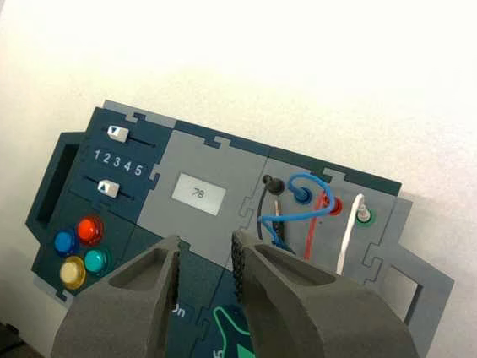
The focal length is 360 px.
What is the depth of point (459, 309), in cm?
29.0
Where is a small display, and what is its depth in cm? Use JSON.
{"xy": [199, 194], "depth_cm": 32.1}
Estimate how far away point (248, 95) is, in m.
0.413
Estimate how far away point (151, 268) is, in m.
0.102
